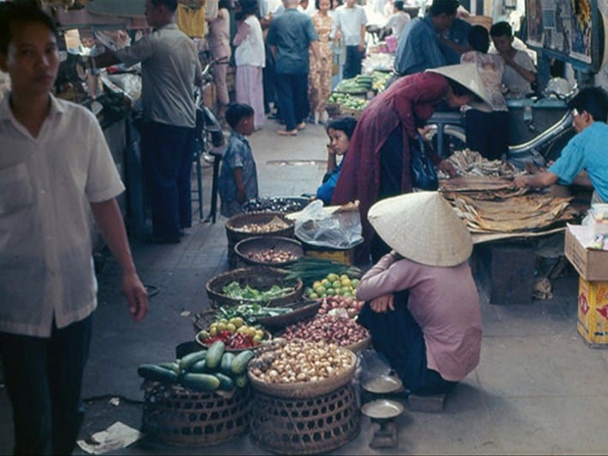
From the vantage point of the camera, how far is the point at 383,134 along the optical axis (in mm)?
6470

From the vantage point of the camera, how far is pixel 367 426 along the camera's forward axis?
190 inches

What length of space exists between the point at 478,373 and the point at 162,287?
9.27 ft

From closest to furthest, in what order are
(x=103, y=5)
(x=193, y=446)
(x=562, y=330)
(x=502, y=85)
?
1. (x=193, y=446)
2. (x=562, y=330)
3. (x=103, y=5)
4. (x=502, y=85)

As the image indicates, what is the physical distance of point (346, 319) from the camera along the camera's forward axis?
571 cm

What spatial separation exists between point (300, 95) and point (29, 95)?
37.6 feet

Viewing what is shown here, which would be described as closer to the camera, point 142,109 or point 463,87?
point 463,87

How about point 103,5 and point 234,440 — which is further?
point 103,5

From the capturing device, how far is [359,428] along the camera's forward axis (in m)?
4.74

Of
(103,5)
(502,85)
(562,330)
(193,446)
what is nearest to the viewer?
(193,446)

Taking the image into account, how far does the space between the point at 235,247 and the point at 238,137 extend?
50.8 inches

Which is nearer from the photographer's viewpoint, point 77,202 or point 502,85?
point 77,202

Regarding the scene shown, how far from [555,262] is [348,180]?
65.7 inches

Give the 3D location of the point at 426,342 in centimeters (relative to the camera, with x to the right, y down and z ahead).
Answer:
(67, 63, 494)

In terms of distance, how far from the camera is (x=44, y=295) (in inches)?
134

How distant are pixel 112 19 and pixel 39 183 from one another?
17.4 ft

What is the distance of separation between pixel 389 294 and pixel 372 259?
2230 millimetres

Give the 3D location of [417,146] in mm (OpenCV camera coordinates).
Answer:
(836, -598, 6632)

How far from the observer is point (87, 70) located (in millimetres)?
7205

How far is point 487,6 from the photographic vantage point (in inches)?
679

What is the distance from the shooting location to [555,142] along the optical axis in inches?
331

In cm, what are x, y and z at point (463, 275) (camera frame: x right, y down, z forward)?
(86, 26, 489)

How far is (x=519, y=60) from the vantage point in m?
10.4
